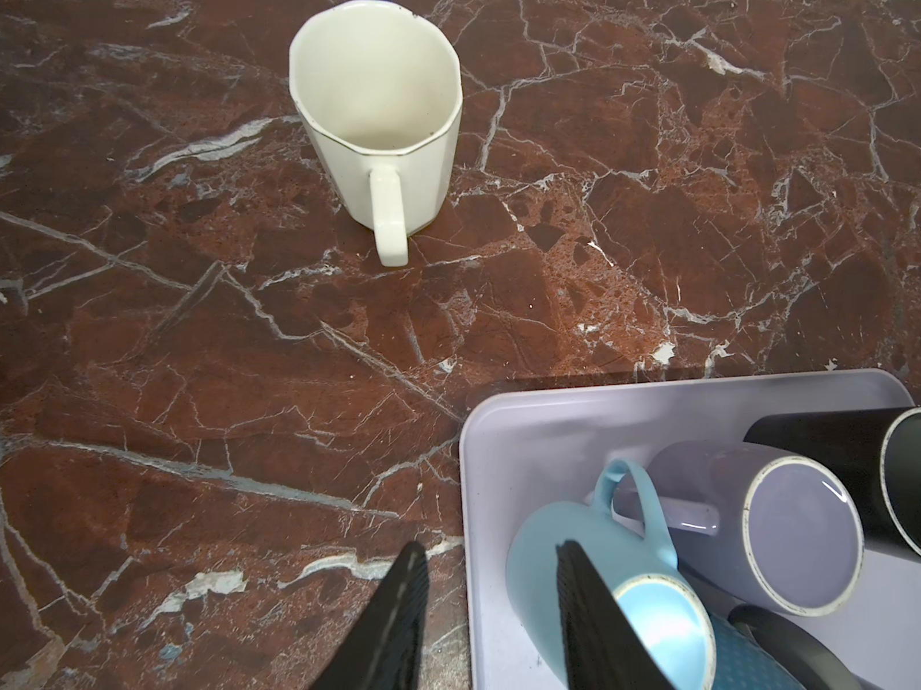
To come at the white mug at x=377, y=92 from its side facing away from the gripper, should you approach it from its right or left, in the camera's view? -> left
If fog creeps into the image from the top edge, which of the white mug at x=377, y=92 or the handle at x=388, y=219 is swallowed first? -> the white mug
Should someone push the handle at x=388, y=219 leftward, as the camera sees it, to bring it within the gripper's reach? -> no
